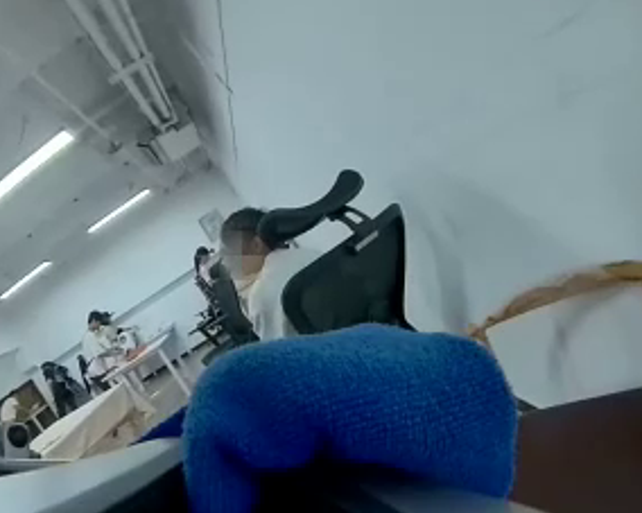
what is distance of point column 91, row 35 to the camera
About 1.61 m

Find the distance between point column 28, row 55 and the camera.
About 2.01 m

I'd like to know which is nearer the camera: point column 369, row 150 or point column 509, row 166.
Point column 509, row 166

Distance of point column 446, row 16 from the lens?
About 0.61 m

